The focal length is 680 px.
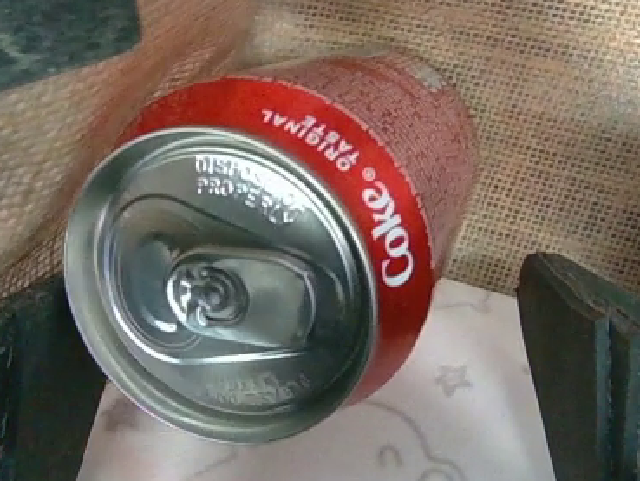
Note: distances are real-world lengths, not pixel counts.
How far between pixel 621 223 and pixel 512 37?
0.06m

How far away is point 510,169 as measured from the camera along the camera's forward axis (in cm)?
20.4

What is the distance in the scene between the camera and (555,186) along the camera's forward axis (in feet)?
0.66

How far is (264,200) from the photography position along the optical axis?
0.11 meters

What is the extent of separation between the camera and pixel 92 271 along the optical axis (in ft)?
0.38

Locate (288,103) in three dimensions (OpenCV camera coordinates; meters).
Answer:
(-0.005, -0.022, 0.111)

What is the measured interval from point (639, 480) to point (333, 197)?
0.06 meters

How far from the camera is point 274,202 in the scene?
4.17 inches

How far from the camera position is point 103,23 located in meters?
0.06

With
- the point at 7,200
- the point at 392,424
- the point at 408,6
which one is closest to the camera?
the point at 7,200

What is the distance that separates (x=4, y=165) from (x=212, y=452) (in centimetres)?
7.9

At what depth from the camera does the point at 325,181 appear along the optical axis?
0.339ft

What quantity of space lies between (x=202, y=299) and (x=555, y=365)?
0.07 metres

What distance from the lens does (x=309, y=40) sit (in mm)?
212

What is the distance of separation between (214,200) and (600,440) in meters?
0.07

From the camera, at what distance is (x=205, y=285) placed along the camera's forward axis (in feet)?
0.35

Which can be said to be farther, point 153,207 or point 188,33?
point 188,33

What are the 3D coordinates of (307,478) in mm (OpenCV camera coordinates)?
(-2, 49, 146)

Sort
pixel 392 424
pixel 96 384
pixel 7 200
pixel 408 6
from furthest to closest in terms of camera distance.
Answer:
pixel 408 6 > pixel 392 424 > pixel 96 384 > pixel 7 200

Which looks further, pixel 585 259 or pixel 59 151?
pixel 585 259

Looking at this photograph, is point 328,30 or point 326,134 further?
point 328,30

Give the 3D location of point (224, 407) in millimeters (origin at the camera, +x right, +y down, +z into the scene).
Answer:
(-16, 28, 118)

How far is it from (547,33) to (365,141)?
106 millimetres
